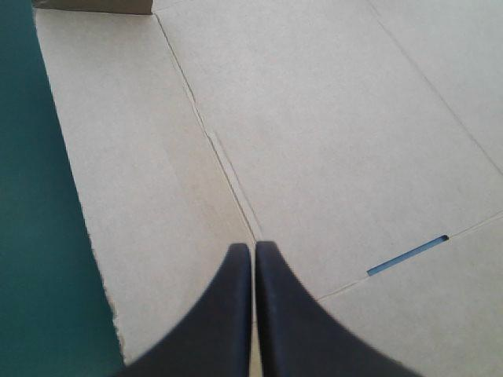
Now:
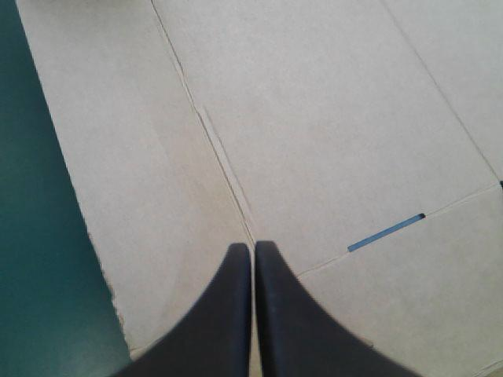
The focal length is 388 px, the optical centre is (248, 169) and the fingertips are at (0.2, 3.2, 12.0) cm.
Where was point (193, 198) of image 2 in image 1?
[202, 218]
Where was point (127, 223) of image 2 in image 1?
[133, 240]
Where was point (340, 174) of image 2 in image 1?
[355, 196]
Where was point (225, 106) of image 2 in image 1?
[235, 130]
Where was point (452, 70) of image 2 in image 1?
[463, 94]
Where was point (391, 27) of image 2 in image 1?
[399, 55]
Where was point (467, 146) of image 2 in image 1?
[486, 166]
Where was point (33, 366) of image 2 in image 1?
out of view
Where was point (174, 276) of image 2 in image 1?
[181, 296]
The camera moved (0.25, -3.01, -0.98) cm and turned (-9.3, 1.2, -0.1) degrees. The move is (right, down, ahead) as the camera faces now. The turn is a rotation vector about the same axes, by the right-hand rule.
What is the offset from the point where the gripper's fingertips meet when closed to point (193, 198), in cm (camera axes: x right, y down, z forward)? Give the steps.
Same point in image 1: (202, 218)
Lens distortion: small
With the camera's turn undone = (202, 218) rotated by (9.3, -1.2, 0.1) degrees = (194, 155)
Shift in y = 155 − 198 = -43 px
Pixels from centre = 155 − 169 = -14 px
Depth = (focal length × move down − pixels from centre × move ahead) ÷ shift = (388 × (-3.01) − (-14) × (-0.98)) ÷ (-43) = (-1167.88 − 13.72) ÷ (-43) = -1181.6 ÷ (-43) = 27.5 cm
Right of the camera = (x − centre x) × depth ÷ focal length = (193 − 248) × 27.5 ÷ 388 = -3.9 cm
Down from the camera = (y − centre y) × depth ÷ focal length = (198 − 169) × 27.5 ÷ 388 = 2.1 cm
From the fingertips = (right, down, depth) − fingertips = (-3.9, 2.1, 27.5) − (0.2, 3.2, 12.0) = (-4.1, -1.1, 15.5) cm
Is that point where the fingertips would close? no
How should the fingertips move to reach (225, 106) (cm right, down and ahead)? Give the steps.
Same point in image 1: (235, 130)
Lens distortion: small
With the camera's turn undone = (235, 130) rotated by (9.3, -1.2, 0.1) degrees = (226, 65)
Shift in y = 65 − 106 = -41 px
Pixels from centre = 65 − 169 = -104 px
Depth = (focal length × move down − pixels from centre × move ahead) ÷ shift = (388 × (-3.01) − (-104) × (-0.98)) ÷ (-41) = (-1167.88 − 101.92) ÷ (-41) = -1269.8 ÷ (-41) = 31.0 cm
Right of the camera = (x − centre x) × depth ÷ focal length = (225 − 248) × 31.0 ÷ 388 = -1.8 cm
Down from the camera = (y − centre y) × depth ÷ focal length = (106 − 169) × 31.0 ÷ 388 = -5.0 cm
From the fingertips = (right, down, depth) − fingertips = (-1.8, -5.0, 31.0) − (0.2, 3.2, 12.0) = (-2.0, -8.2, 19.0) cm
Is that point where the fingertips would close? no
